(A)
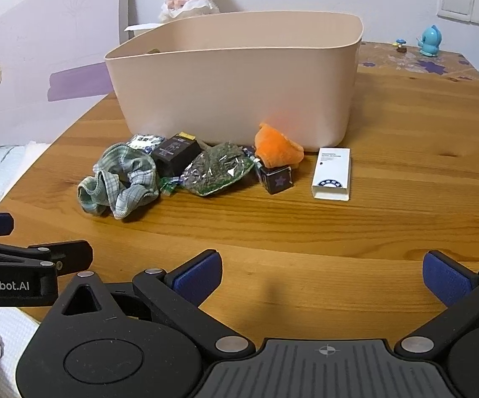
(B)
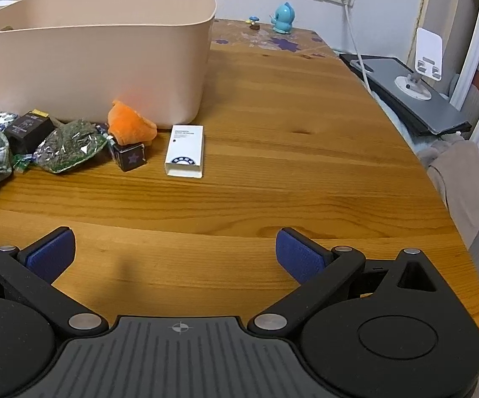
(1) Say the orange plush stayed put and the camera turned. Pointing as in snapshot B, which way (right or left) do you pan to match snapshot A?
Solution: left
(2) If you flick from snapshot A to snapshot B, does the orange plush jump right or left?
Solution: left
